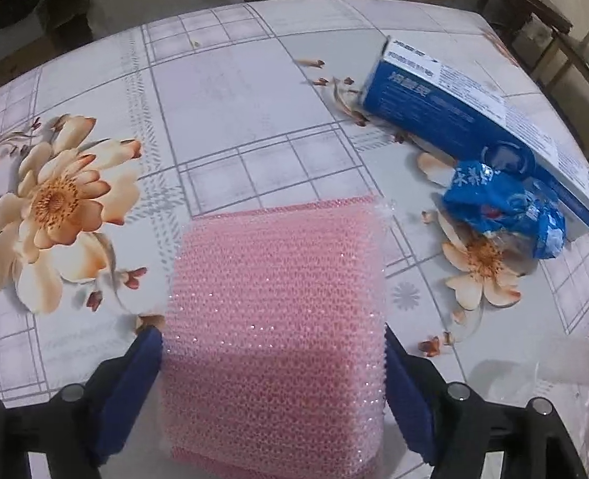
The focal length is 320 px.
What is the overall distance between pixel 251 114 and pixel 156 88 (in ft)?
0.233

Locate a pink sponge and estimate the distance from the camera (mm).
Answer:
[275,321], 95 mm

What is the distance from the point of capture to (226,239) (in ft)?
0.378

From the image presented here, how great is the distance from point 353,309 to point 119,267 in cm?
11.3

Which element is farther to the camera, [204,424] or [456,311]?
[456,311]

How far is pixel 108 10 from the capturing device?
56.9 centimetres

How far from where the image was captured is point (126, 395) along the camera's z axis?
72mm

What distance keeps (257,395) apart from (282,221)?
0.059 metres

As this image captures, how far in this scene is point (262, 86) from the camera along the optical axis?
19.5 centimetres

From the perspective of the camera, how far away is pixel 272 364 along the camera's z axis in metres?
0.091

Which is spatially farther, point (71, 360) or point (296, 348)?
point (71, 360)

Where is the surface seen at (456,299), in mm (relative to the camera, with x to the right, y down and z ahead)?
(88, 32, 157)

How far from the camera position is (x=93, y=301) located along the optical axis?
0.132m

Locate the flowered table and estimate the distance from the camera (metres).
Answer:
[212, 97], 0.187 metres

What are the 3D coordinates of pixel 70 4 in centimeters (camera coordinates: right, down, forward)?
(-51.9, -57.9, 47.3)

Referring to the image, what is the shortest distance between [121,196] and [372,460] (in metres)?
0.167

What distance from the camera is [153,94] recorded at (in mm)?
184

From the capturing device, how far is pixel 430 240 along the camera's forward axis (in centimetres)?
16.8

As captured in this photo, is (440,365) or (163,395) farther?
(440,365)
